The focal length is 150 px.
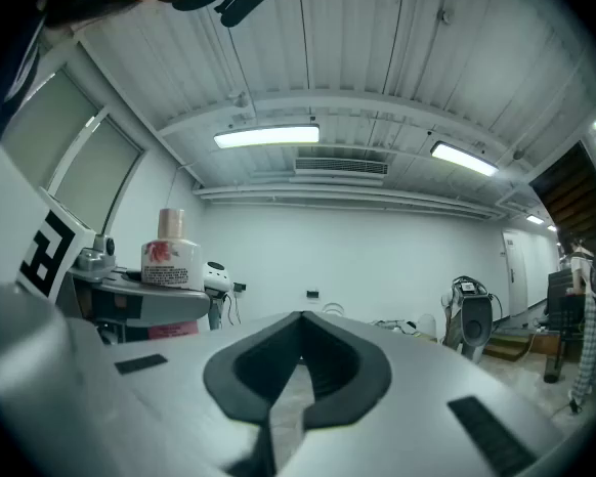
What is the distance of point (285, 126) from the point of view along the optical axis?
4.533 feet

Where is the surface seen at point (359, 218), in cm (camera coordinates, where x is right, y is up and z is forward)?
(106.5, 34.0, 253.1)

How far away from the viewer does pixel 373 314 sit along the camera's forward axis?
2.119m

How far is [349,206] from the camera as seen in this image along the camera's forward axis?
2.544 meters

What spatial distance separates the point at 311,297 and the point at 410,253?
179.6 cm

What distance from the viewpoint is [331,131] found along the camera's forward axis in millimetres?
1646

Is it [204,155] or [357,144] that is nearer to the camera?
[357,144]

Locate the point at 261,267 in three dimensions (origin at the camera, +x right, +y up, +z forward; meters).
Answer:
(-0.606, -0.489, 2.536)

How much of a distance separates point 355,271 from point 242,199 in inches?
96.80

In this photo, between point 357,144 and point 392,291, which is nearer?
point 357,144

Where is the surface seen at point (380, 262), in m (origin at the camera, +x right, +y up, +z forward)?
(1.323, -0.397, 2.302)

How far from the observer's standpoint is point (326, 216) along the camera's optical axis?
2.620 meters

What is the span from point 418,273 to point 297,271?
2.026 metres

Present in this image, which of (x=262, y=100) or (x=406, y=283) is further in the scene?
(x=406, y=283)

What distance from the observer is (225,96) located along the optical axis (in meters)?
1.232

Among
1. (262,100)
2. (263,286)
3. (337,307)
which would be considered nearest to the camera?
(262,100)

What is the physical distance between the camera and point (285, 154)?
209.6 cm

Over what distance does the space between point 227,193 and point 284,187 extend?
109.1cm

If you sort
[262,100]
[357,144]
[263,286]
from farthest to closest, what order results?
[263,286] > [357,144] > [262,100]

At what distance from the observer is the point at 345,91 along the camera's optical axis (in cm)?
110.6

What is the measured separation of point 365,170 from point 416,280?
6.416 ft

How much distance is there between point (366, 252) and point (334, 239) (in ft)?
1.843

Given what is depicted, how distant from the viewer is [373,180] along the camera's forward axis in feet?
6.692
